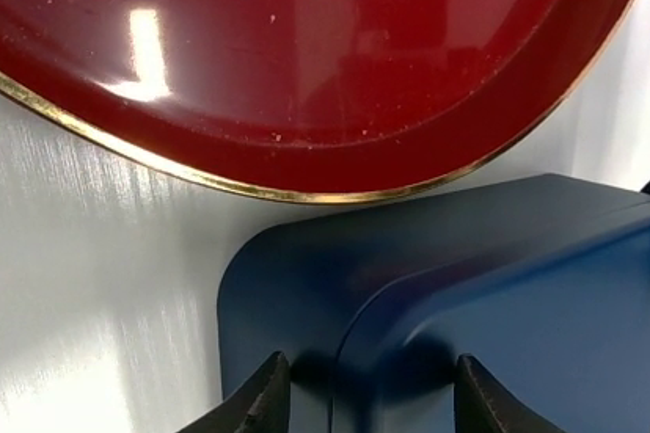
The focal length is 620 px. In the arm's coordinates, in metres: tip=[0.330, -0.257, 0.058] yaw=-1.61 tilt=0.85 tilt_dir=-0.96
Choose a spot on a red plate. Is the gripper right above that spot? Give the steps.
Red plate: at (299, 55)
Spot straight below the gripper: (369, 369)
Offset right in the image ~ 0.014 m (as if seen from straight overhead; perspective puts the point's pixel left of the landing spot)
Offset up in the image ~ 0.069 m
Image right, in the arm's axes = (cos(yaw), sin(yaw)) = (cos(-1.61), sin(-1.61)) = (-0.039, -0.999)
Image up, in the arm's axes = (-sin(yaw), cos(yaw)) = (0.999, -0.039)
Move = offset right * image right + offset up * image up = 0.014 * (-0.039, -0.999) + 0.069 * (0.999, -0.039) = (0.068, -0.017) m
New position = tip + move = (0.330, -0.257) + (0.068, -0.017) = (0.398, -0.274) m
Distance to move = sqrt(0.068**2 + (-0.017)**2) = 0.070 m
Lined up (within 0.02 m)? 0.070 >= 0.02, so no
